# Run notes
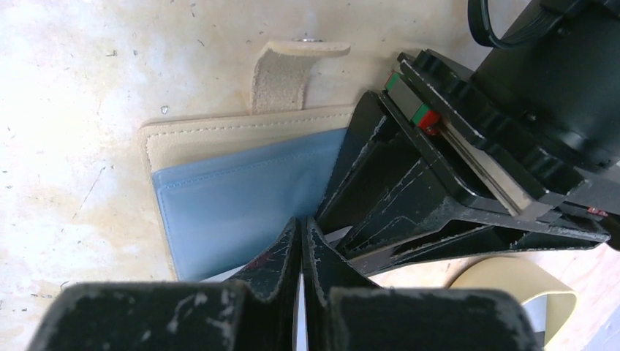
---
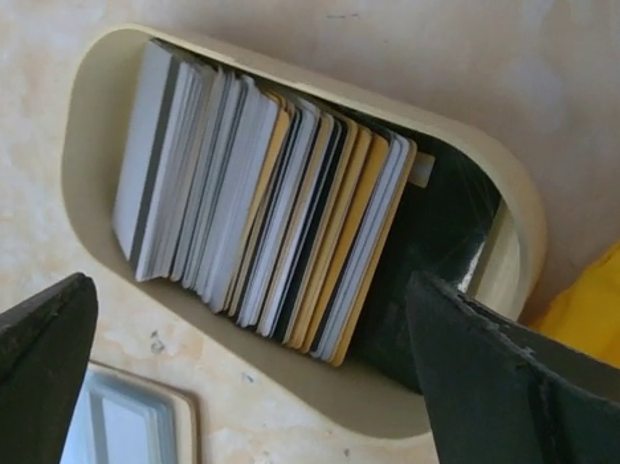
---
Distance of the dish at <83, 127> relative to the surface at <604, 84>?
approximately 19.4 cm
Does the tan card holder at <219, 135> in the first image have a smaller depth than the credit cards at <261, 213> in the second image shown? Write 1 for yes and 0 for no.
1
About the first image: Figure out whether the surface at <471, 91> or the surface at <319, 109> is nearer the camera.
the surface at <471, 91>
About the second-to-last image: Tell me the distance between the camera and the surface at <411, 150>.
approximately 12.4 cm
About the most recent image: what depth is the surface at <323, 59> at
approximately 21.5 cm
